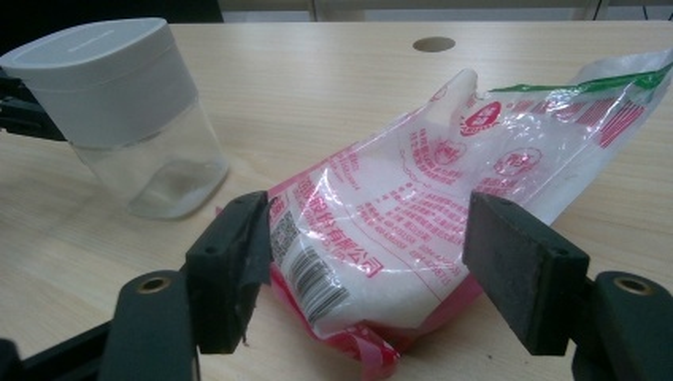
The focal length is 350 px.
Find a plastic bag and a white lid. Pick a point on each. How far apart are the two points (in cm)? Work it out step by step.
Plastic bag: at (519, 142), depth ≈ 16.3 cm
White lid: at (103, 73), depth ≈ 17.4 cm
Gap in the image plane ≈ 20.9 cm
Depth gap = 17.4 - 16.3 = 1.1 cm
Distance = √(gap in the image plane² + depth gap²) = √(20.9² + 1.1²) = 20.9 cm
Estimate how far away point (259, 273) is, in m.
0.089
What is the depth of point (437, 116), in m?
0.186
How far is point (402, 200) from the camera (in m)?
0.165
